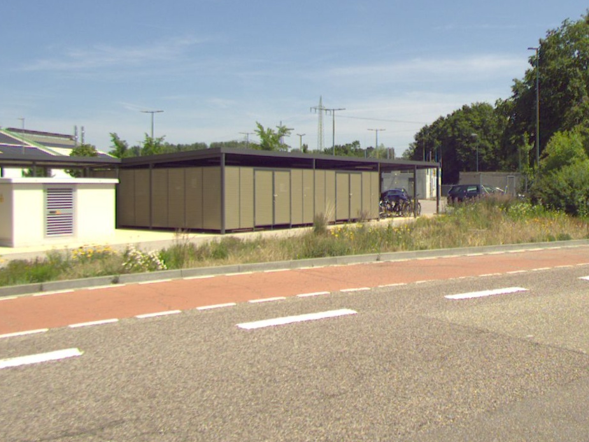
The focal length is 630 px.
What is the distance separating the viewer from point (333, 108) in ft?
190

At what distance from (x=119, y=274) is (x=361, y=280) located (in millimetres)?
3635

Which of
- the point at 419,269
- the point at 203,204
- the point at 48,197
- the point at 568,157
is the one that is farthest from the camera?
the point at 568,157

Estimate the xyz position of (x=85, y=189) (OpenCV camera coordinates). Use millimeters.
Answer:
(-5989, -912, 19380)

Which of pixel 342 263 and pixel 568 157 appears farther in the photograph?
pixel 568 157

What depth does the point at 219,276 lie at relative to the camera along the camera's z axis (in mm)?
10291

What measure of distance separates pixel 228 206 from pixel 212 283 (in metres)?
12.5

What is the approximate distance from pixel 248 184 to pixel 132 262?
12.7m

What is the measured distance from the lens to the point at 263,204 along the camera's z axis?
76.5 feet

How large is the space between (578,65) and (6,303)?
170 feet

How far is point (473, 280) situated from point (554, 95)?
144 feet

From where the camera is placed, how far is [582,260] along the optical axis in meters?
12.0

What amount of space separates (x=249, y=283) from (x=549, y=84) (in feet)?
157

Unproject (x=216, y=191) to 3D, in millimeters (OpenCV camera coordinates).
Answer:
(-2567, -980, 21966)

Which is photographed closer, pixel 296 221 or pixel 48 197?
pixel 48 197

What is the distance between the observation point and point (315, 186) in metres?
25.5

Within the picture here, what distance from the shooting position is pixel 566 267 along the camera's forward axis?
36.3 feet

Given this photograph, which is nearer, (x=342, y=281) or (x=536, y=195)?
(x=342, y=281)

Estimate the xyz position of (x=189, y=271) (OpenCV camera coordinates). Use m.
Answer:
(-1.66, 0.77, 10.57)

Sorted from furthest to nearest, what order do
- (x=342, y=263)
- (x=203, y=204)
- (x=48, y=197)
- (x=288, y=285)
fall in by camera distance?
(x=203, y=204) → (x=48, y=197) → (x=342, y=263) → (x=288, y=285)

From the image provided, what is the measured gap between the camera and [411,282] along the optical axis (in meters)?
9.44

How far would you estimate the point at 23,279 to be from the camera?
979 centimetres

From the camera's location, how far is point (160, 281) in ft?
32.1
